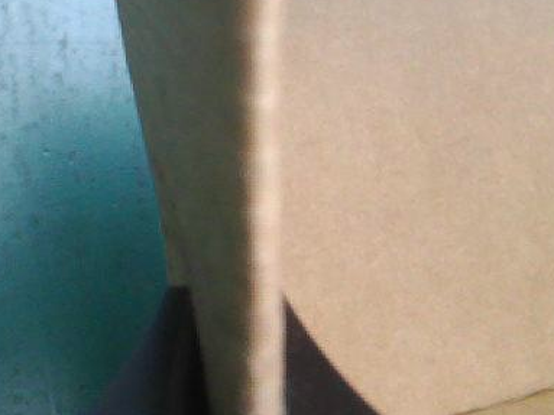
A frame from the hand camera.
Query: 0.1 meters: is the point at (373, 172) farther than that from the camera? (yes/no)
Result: Yes.
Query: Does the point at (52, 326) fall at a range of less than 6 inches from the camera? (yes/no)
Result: No.
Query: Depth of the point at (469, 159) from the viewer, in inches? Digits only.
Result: 7.1
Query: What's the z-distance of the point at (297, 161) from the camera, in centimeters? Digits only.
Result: 16.5
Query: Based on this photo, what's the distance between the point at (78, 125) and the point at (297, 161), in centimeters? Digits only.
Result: 14.8
